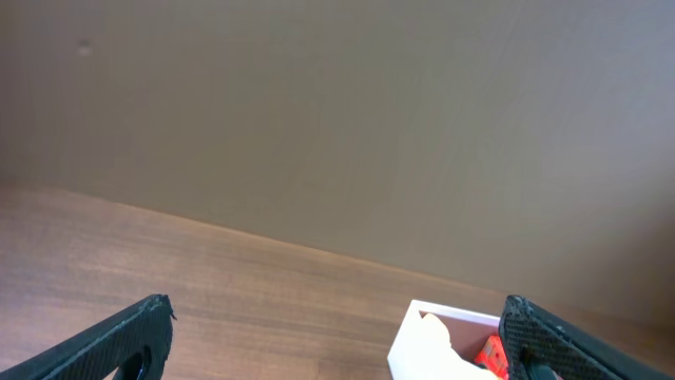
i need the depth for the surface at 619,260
73.8 cm
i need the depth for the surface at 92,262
44.6 cm
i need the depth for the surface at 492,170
64.5 cm
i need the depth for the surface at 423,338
36.2 cm
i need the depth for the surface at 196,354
36.1 cm
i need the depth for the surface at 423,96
58.9 cm
